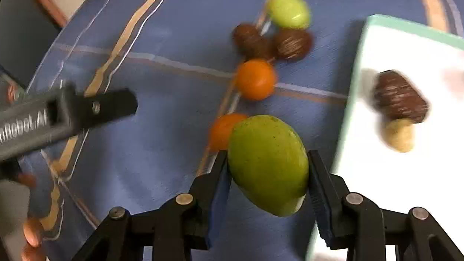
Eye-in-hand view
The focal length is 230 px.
How wide is the big green fruit located at (x=268, y=161), for grasping purposes? -> About 0.036 m.
How far off is the big green fruit located at (x=268, y=161) from whoever took this picture? -> About 0.095 m.
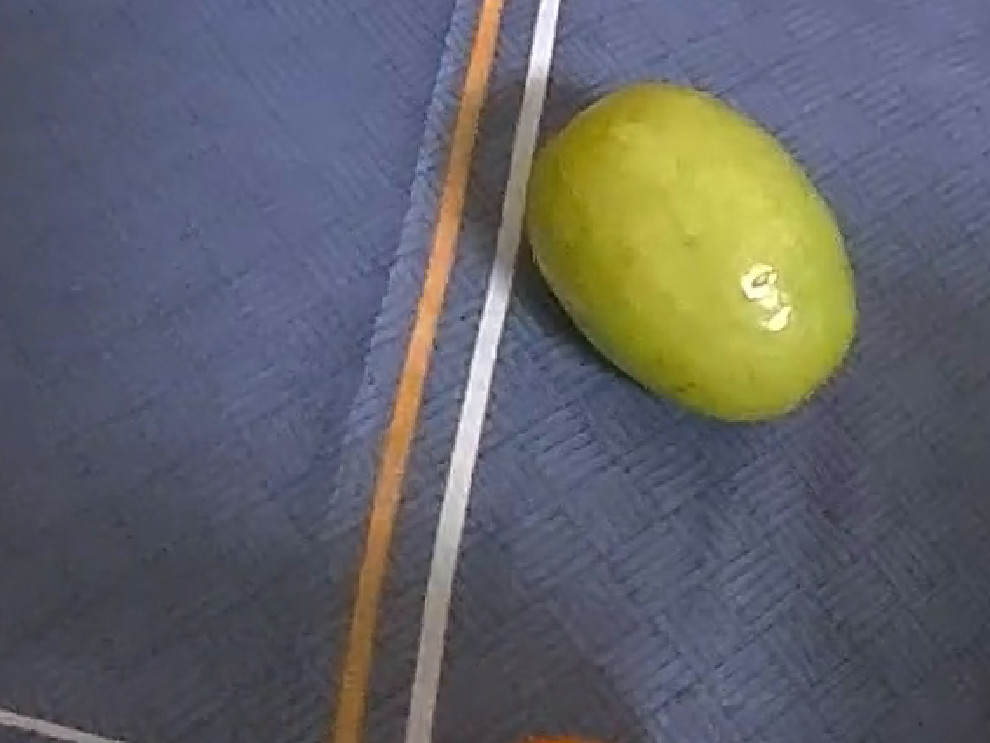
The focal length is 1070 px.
How wide is the green fruit located at (x=675, y=231), for grasping purposes? -> About 0.048 m.
How far off is the green fruit located at (x=675, y=231) from whoever took this picture? -> About 0.129 m.
